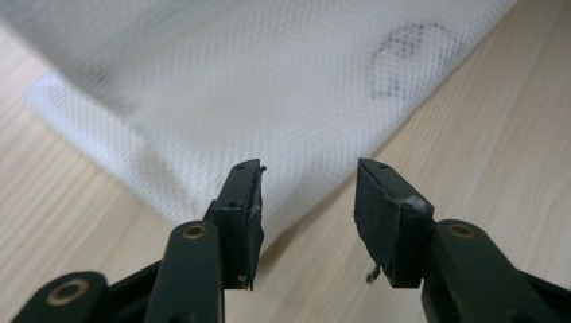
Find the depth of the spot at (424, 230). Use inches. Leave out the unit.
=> 3
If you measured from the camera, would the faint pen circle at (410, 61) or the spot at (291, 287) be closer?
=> spot at (291, 287)
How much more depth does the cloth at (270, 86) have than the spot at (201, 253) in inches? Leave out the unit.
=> 4
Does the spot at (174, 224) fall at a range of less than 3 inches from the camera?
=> No.
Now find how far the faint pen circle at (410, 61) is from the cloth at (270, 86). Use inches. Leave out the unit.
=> 3
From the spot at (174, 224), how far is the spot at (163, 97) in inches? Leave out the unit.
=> 3
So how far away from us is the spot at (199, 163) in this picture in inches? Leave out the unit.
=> 6
